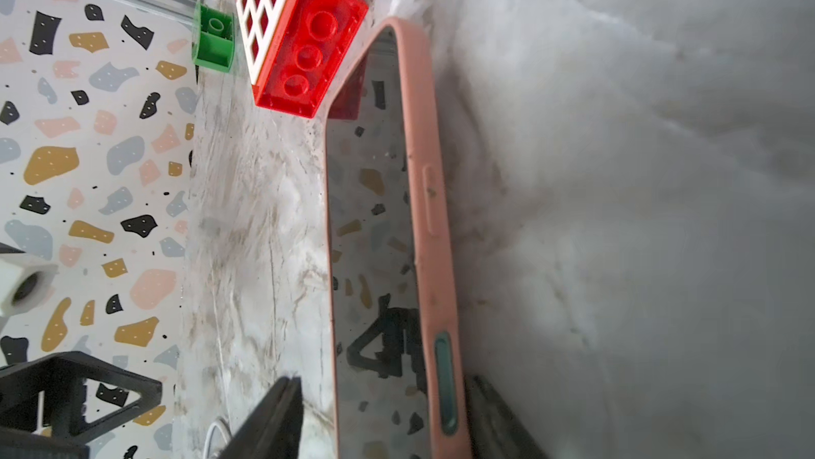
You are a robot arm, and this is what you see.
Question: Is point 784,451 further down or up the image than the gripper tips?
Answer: down

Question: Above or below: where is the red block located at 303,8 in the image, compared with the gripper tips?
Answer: above

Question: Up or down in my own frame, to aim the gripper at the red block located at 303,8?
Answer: up

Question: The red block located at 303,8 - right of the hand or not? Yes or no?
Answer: no

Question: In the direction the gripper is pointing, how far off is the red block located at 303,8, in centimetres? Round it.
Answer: 10

